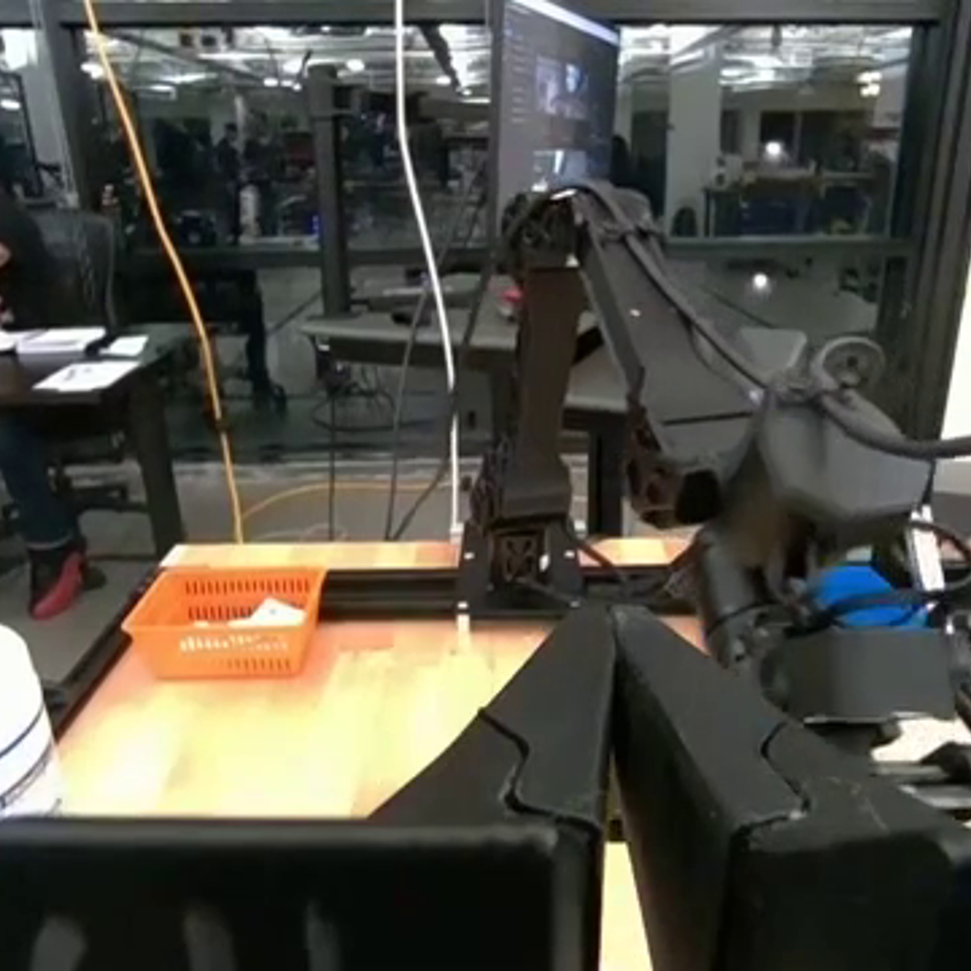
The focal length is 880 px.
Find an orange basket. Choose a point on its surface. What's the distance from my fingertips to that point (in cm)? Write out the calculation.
Where the fingertips would meet: pixel (611, 647), depth ≈ 11.0 cm
Orange basket: pixel (190, 645), depth ≈ 73.3 cm
Forward = object depth - fingertip depth = 73.3 - 11.0 = 62.3 cm
Right of the fingertips ≈ -29.7 cm
Down from the fingertips ≈ 10.8 cm
Total distance = √(forward² + right² + down²) = √(62.3² + (-29.7)² + 10.8²) = 69.9 cm
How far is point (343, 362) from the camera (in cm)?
142.1
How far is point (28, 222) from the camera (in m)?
2.253
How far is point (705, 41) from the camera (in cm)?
316.7
